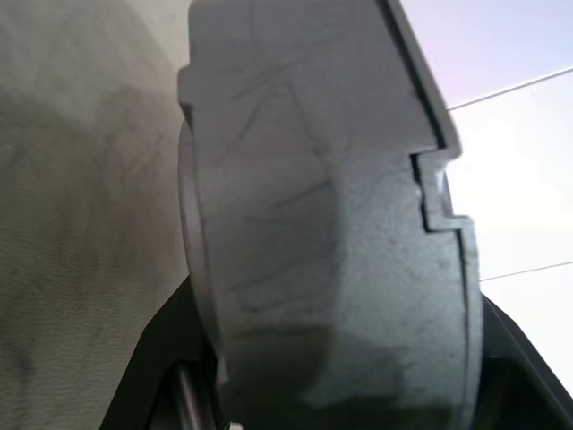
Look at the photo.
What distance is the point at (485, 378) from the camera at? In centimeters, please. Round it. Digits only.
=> 6
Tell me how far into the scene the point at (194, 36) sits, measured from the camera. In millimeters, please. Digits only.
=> 64
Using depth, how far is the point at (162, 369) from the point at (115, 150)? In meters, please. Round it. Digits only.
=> 0.08
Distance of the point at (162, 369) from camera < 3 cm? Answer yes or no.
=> no
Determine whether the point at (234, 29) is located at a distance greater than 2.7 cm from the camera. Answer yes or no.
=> yes
